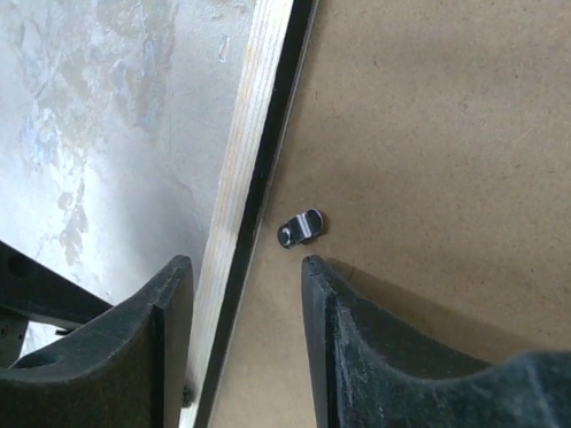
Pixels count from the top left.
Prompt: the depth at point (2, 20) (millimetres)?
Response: 348 millimetres

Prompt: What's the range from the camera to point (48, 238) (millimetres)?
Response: 357 millimetres

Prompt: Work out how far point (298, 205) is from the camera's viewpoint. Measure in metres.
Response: 0.156 metres

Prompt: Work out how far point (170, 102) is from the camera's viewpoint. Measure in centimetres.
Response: 21.3 centimetres

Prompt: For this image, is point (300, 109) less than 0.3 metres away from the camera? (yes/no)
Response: yes

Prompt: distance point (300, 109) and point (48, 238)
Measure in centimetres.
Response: 27.9 centimetres

